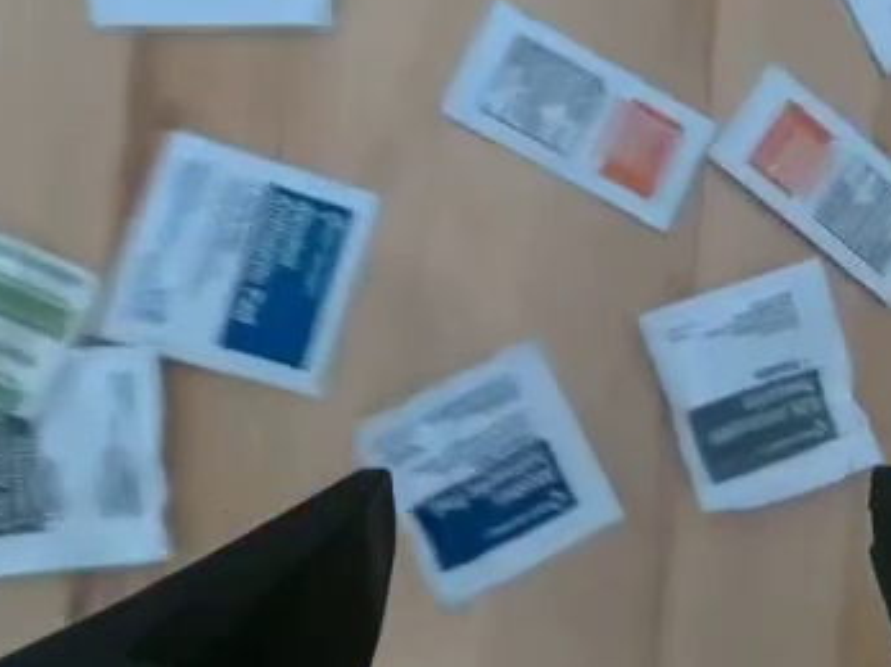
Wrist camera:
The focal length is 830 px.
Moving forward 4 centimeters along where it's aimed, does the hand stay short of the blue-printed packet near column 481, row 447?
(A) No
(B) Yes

B

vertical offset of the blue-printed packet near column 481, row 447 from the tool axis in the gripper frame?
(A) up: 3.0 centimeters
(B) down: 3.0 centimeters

B

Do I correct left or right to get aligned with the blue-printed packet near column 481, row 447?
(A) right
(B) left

B

